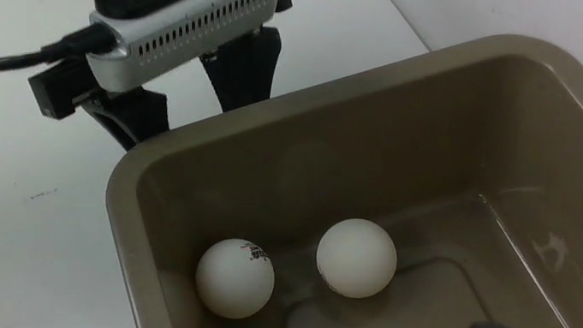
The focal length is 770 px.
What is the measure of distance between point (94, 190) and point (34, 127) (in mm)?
66

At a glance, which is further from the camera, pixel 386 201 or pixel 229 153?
pixel 386 201

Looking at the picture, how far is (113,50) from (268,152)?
102mm

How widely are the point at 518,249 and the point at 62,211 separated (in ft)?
0.828

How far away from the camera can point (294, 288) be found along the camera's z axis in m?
0.405

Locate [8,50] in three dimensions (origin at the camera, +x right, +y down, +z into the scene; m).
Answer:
(-0.190, -0.077, 0.513)

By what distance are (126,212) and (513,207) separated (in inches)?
8.10

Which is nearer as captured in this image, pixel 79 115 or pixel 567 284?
pixel 567 284

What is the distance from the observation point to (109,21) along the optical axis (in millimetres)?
285

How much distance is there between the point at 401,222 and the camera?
1.406ft

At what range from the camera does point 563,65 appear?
0.364 m

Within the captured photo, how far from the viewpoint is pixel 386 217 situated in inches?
16.89

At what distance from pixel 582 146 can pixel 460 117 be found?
0.061 metres

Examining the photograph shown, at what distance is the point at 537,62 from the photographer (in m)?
0.367

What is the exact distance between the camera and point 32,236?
1.416 ft

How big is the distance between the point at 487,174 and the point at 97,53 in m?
0.227

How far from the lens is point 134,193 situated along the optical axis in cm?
33.6

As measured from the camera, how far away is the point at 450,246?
0.420 metres

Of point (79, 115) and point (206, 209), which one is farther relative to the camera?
point (79, 115)

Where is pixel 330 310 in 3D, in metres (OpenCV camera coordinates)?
(0.020, 0.075, 0.397)

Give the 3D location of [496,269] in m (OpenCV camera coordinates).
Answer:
(0.105, 0.055, 0.413)
